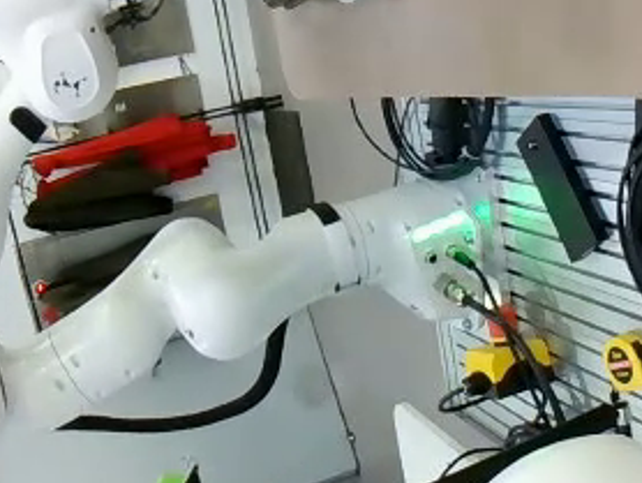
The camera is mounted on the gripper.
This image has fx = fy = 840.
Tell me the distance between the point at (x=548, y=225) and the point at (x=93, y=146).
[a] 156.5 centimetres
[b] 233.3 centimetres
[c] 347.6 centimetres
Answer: c
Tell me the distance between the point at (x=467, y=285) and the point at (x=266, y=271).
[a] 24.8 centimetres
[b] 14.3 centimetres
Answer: a
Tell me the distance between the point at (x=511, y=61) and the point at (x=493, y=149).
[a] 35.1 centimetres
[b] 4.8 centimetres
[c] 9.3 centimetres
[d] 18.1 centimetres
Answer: a
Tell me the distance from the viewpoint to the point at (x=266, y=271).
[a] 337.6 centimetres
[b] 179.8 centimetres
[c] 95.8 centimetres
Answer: c
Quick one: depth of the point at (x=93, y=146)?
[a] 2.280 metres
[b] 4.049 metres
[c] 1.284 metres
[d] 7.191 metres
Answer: b
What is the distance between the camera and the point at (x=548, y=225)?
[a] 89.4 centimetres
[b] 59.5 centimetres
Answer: a
